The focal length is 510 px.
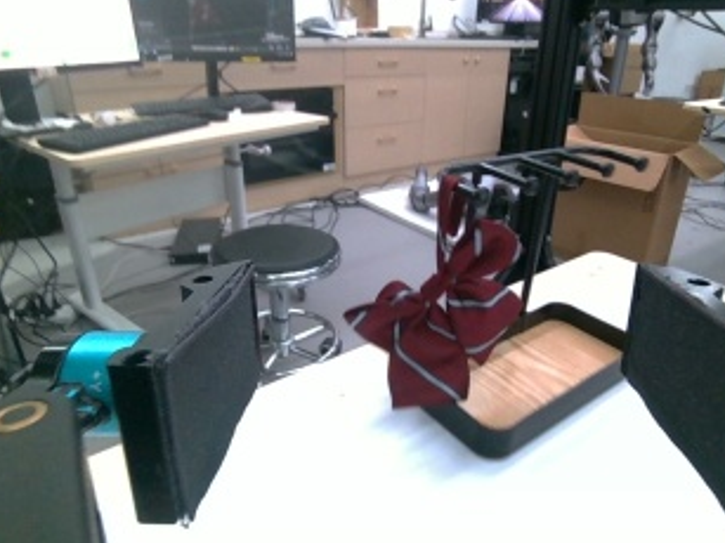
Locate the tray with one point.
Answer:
[534, 381]

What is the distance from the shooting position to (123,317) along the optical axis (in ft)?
5.50

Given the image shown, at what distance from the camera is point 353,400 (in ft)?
1.38

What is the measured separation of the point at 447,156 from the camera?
344.2 cm

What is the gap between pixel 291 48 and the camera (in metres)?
1.79

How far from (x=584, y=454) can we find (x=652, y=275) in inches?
12.60

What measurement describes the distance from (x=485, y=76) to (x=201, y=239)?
2232 millimetres

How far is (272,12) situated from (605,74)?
97.98 inches

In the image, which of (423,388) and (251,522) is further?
(423,388)

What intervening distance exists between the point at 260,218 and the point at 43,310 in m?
1.13

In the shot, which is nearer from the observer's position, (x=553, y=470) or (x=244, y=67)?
(x=553, y=470)

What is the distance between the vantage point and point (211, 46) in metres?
1.68

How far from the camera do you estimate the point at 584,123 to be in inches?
91.22

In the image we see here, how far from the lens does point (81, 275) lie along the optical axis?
1.63 m

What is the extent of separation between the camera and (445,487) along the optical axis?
339mm

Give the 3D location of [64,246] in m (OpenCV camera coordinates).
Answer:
(-1.279, -0.107, 2.263)

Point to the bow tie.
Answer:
(440, 308)

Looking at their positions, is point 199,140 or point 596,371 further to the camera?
point 199,140

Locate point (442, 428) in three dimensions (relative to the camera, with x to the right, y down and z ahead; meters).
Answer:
(0.062, 0.120, 0.389)
